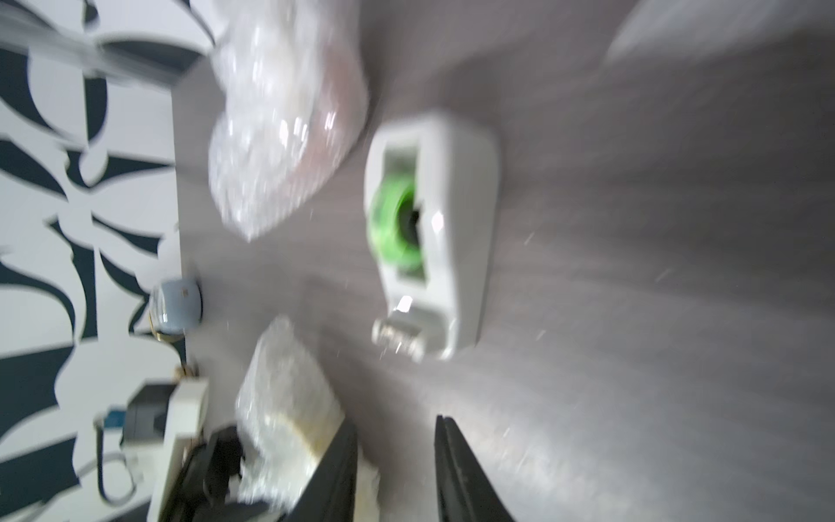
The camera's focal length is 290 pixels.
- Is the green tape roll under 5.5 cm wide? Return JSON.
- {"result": true}
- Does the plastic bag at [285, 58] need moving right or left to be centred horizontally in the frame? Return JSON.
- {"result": "right"}
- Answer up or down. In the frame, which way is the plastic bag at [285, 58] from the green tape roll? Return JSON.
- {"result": "up"}
